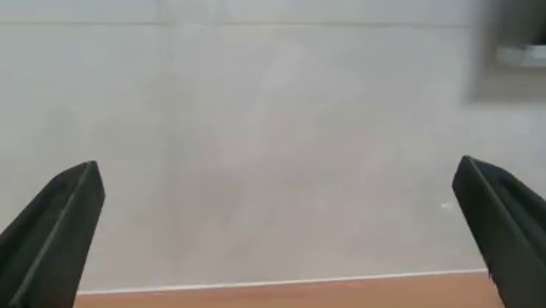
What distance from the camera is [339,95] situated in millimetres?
711

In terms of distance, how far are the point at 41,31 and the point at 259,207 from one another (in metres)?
0.395

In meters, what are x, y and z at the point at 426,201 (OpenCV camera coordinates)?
(0.260, 0.081, 0.817)

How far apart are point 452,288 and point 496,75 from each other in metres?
0.357

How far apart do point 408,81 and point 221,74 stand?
0.910 feet

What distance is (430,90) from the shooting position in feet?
2.420

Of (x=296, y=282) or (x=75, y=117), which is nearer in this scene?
(x=75, y=117)

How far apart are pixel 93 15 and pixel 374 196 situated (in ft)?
1.645

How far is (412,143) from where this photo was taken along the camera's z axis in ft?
2.518

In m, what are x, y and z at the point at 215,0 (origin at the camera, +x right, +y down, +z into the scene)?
(-0.074, -0.196, 0.628)

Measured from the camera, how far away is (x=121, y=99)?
0.649 m

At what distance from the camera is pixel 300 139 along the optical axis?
0.725 metres

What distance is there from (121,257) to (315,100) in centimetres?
38.2

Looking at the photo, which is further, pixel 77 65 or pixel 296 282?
pixel 296 282

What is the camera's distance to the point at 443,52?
2.357 feet

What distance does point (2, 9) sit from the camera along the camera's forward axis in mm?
579

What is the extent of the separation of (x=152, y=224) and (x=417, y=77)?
1.495 ft

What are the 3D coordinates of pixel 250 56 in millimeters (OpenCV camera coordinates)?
(-30, -132, 663)

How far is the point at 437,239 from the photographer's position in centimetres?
85.8

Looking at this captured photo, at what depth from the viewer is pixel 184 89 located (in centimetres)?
66.2
